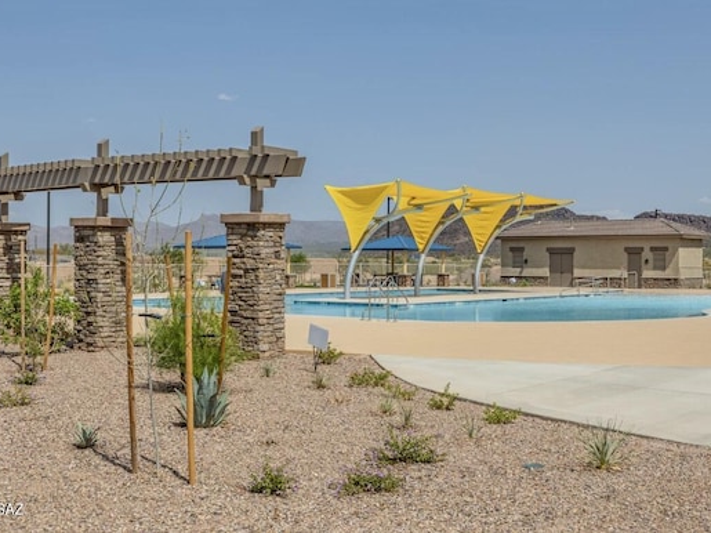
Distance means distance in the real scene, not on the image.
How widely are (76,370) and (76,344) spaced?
2.65 meters

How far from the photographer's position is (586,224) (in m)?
43.0

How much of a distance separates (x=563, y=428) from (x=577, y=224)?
36.9 meters

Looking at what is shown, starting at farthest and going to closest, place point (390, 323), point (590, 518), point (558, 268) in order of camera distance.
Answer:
point (558, 268) > point (390, 323) > point (590, 518)

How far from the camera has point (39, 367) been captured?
37.8 feet

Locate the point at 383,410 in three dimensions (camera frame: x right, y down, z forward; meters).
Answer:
(0.29, 1.52, 8.59)

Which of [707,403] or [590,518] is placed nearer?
[590,518]

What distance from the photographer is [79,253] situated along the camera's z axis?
13731 mm

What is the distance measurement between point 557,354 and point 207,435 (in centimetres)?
762

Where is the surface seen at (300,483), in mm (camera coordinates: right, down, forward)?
(-412, 1623, 6107)

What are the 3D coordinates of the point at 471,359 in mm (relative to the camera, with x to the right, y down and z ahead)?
(1815, 1459, 12800)

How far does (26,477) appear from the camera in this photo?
20.3 feet

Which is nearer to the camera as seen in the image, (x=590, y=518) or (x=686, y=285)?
(x=590, y=518)

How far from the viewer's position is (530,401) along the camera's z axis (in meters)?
9.19

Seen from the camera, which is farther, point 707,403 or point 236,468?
point 707,403

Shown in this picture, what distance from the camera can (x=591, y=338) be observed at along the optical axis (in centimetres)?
1605

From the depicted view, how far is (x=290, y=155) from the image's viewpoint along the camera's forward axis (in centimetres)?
1246

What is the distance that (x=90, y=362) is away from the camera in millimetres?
12244

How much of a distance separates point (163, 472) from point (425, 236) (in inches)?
1092

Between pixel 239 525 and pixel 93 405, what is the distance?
13.8 ft

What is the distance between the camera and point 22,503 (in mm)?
5592

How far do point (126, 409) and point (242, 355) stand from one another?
2.30 m

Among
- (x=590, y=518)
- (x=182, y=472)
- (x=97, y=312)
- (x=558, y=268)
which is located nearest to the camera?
(x=590, y=518)
